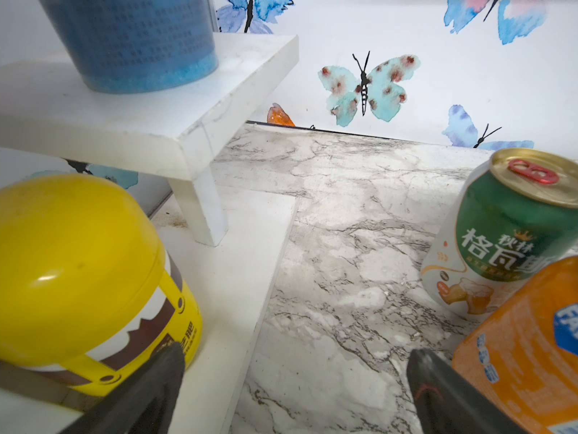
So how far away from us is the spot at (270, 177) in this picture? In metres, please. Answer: Close to 0.338 metres.
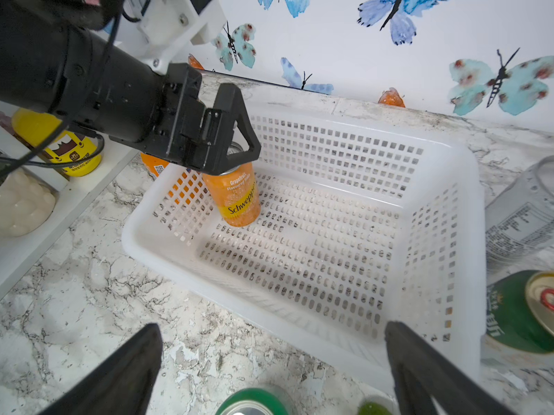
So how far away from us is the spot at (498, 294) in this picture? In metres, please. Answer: Close to 0.208 metres.
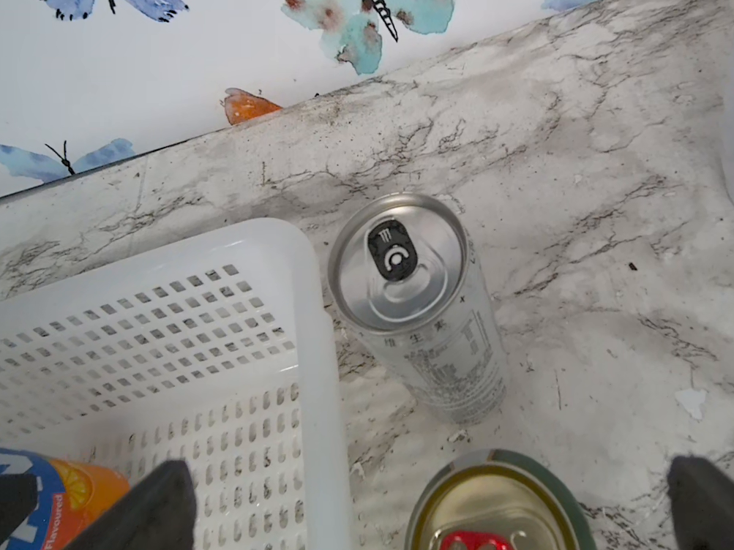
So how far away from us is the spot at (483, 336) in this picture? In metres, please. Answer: Close to 0.202 metres.
